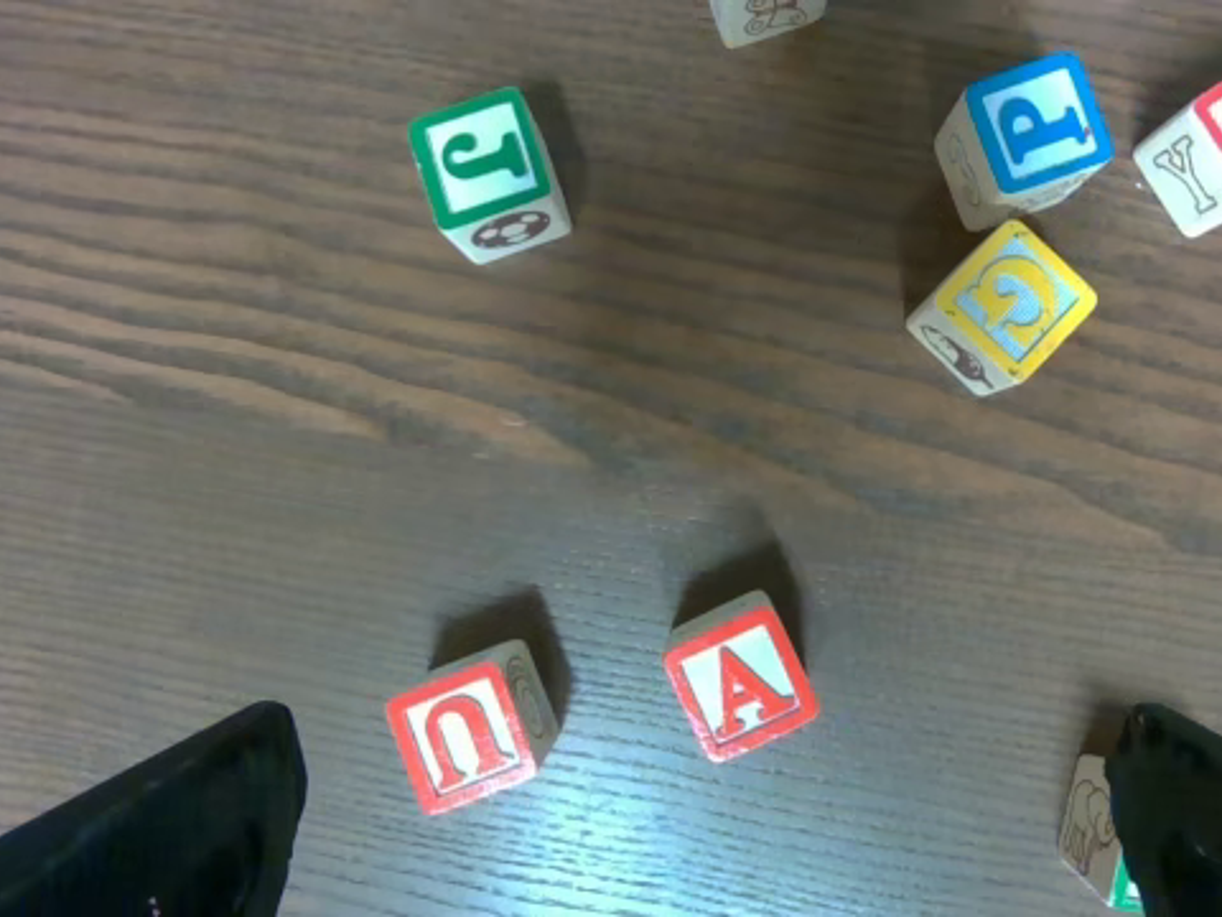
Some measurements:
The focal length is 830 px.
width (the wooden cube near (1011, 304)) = 0.036m
